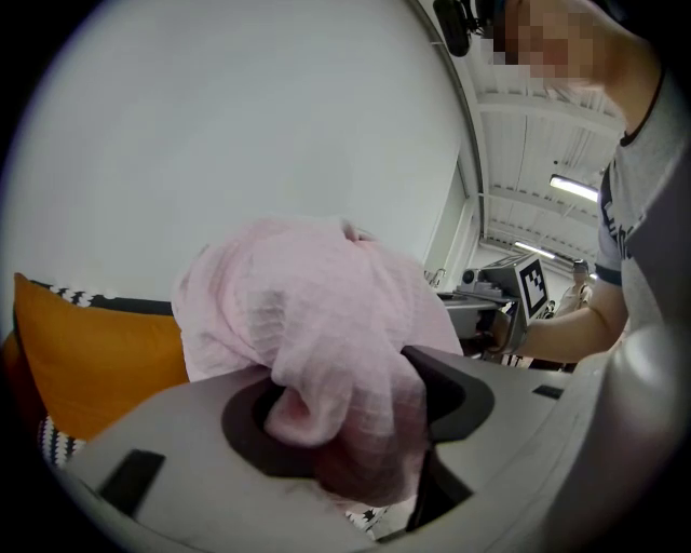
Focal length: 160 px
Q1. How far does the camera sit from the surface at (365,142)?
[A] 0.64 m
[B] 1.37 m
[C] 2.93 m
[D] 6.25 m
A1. [A] 0.64 m

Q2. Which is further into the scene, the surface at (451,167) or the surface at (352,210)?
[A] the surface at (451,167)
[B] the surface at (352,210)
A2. [A] the surface at (451,167)

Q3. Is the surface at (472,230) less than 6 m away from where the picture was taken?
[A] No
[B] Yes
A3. [B] Yes

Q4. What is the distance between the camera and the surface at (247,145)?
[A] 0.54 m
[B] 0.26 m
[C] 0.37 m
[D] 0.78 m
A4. [C] 0.37 m

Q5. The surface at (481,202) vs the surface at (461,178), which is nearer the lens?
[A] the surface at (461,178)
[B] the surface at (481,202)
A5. [A] the surface at (461,178)

